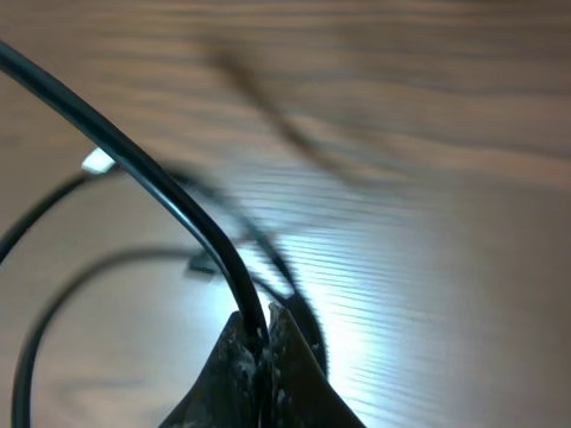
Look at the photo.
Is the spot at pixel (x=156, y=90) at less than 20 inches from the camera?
yep
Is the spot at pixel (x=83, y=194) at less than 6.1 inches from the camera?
nope
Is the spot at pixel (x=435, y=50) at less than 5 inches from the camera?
nope
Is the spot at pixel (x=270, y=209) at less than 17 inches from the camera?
yep
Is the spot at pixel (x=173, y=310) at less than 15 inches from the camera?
yep
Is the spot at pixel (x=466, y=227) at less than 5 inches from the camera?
nope
